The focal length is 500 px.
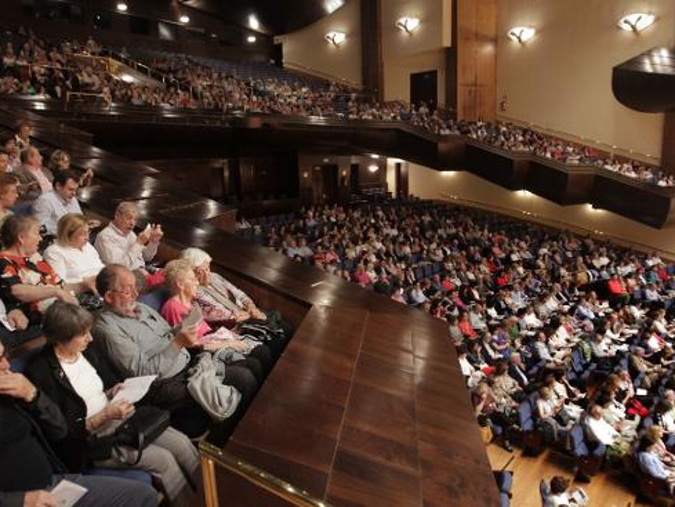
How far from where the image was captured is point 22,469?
117cm

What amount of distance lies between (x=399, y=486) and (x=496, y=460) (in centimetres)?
295

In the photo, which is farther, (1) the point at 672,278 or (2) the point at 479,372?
(1) the point at 672,278

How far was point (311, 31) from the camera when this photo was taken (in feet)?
52.1

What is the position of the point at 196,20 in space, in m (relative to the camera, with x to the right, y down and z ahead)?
(-4.34, -7.18, 15.24)

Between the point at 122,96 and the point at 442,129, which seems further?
the point at 442,129

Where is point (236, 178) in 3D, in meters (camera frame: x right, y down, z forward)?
(-2.37, -1.75, 11.65)

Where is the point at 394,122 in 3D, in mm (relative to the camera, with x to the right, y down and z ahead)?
(1197, -2791, 10658)

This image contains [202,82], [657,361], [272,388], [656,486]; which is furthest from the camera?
[202,82]

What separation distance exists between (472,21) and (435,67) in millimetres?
1387

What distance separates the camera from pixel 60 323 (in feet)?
4.34

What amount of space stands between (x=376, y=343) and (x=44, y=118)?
614 cm

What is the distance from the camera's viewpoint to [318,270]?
289cm

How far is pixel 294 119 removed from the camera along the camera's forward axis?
379 inches

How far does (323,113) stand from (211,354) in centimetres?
929

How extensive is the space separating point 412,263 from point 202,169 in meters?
5.93

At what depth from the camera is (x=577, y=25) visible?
10.9m

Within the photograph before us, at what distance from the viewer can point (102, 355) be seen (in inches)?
61.8

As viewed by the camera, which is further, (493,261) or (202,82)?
(202,82)

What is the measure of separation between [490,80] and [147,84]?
8189 millimetres

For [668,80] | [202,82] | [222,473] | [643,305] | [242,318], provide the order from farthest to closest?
1. [202,82]
2. [668,80]
3. [643,305]
4. [242,318]
5. [222,473]

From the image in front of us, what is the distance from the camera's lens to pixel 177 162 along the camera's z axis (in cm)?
1067

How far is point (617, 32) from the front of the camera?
33.6 feet
